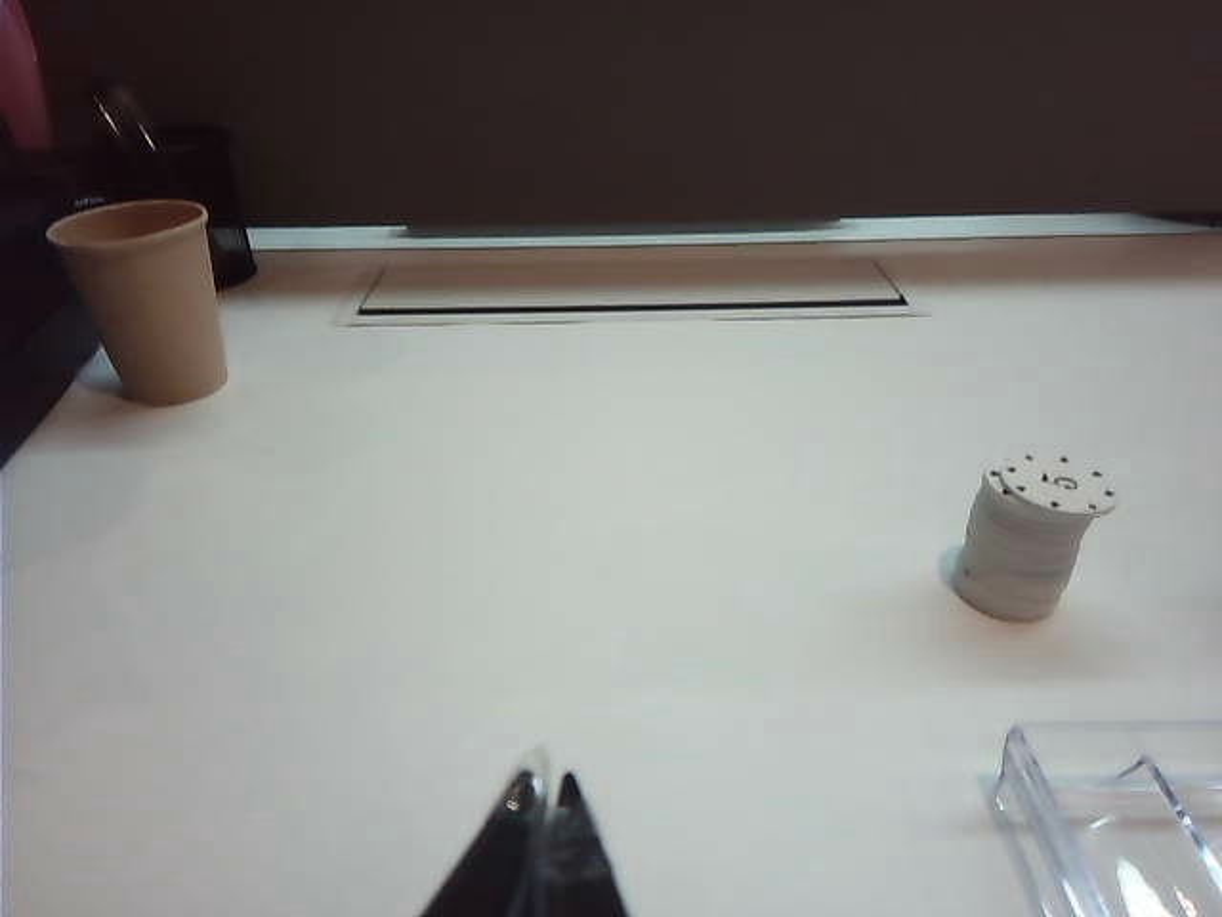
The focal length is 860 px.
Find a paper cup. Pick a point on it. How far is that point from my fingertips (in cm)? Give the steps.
Where the fingertips would meet: at (542, 808), depth ~ 9.5 cm
Paper cup: at (140, 298), depth ~ 44.2 cm
Ahead = object depth - fingertip depth = 44.2 - 9.5 = 34.7 cm
Right of the fingertips ~ -23.7 cm
Down from the fingertips ~ -12.0 cm
Total distance = sqrt(ahead**2 + right**2 + down**2) = sqrt(34.7**2 + (-23.7)**2 + (-12.0)**2) = 43.7 cm
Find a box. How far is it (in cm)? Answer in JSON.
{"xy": [1117, 824], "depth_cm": 25.0}
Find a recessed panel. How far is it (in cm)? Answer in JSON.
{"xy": [631, 287], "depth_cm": 62.3}
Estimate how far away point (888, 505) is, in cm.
39.0
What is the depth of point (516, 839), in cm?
8.4
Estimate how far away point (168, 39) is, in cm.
60.5
